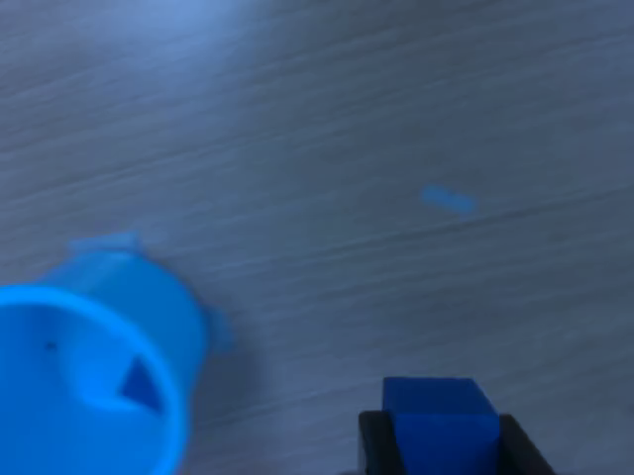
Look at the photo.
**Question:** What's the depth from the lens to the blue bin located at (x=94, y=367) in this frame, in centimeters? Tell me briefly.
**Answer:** Roughly 30 centimeters.

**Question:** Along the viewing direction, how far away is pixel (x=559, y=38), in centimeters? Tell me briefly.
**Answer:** Estimated at 25 centimeters.

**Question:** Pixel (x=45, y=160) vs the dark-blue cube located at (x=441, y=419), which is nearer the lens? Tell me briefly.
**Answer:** That's the dark-blue cube located at (x=441, y=419).

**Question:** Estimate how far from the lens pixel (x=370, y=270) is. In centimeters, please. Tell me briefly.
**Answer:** 28 centimeters or so.

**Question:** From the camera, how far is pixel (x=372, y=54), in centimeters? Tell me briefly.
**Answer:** The camera is 25 centimeters from pixel (x=372, y=54).

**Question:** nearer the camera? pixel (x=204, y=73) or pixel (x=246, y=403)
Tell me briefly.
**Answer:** It's pixel (x=204, y=73).

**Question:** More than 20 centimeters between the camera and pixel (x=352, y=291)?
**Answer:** yes

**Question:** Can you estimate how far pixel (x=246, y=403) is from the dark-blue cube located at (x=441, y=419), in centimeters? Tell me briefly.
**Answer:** Roughly 18 centimeters.

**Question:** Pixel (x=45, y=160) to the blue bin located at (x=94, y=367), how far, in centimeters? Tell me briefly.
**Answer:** Approximately 10 centimeters.

